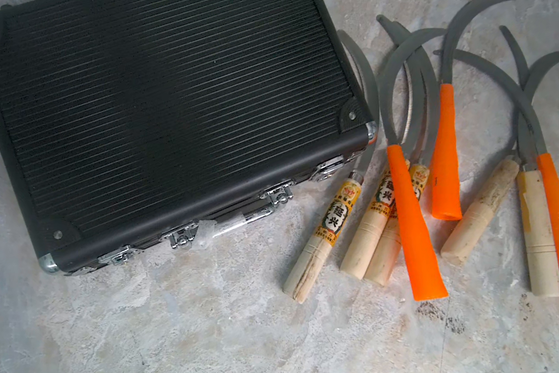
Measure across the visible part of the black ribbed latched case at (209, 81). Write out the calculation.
True size ≈ 29.0 cm
Opposite edges: (2, 154), (337, 37)
Size in pixels = √((337 - 2)² + (154 - 37)²) = 355 px
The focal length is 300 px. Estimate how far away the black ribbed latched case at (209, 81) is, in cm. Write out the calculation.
Depth = focal length × true size / size in pixels = 300 × 29.0 / 355 = 24.5 cm
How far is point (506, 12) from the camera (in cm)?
37.0
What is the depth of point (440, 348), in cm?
31.7
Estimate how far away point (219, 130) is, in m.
0.25
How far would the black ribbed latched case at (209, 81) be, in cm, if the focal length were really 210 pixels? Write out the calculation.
Depth = focal length × true size / size in pixels = 210 × 29.0 / 355 = 17.2 cm
